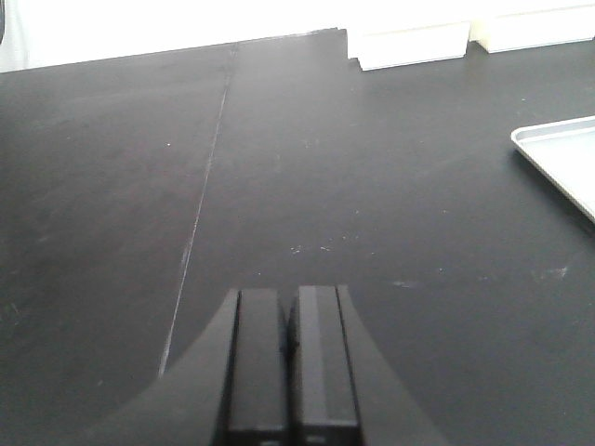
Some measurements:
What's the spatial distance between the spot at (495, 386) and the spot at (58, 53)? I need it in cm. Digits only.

80.8

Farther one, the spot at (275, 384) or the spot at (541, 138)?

spot at (541, 138)

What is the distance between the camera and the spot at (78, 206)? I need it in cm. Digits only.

41.9

